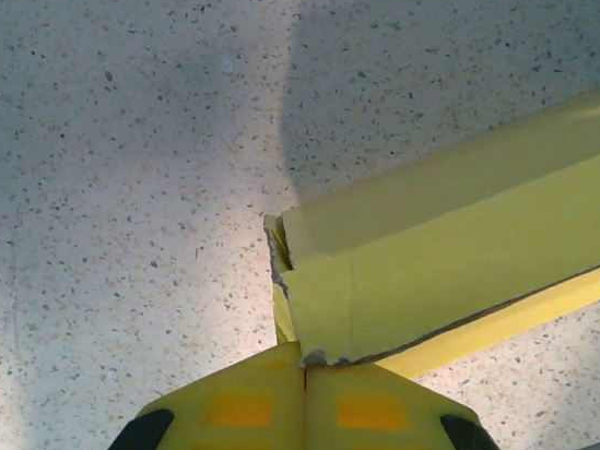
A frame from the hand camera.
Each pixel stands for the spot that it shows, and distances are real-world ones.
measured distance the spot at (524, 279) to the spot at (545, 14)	200 millimetres.
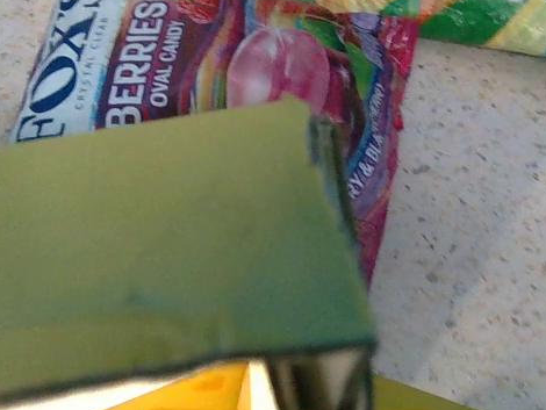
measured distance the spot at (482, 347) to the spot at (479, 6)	132 millimetres.
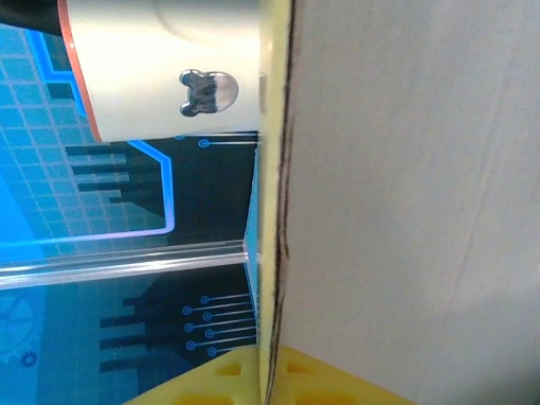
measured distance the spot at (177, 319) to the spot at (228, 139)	390 millimetres.
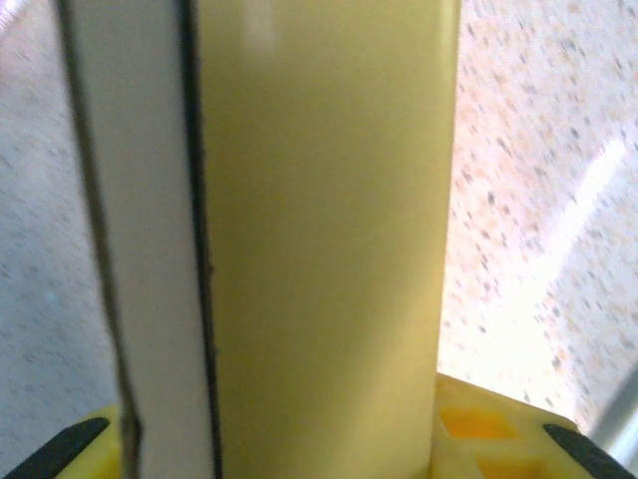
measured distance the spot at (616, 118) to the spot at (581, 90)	20 millimetres.
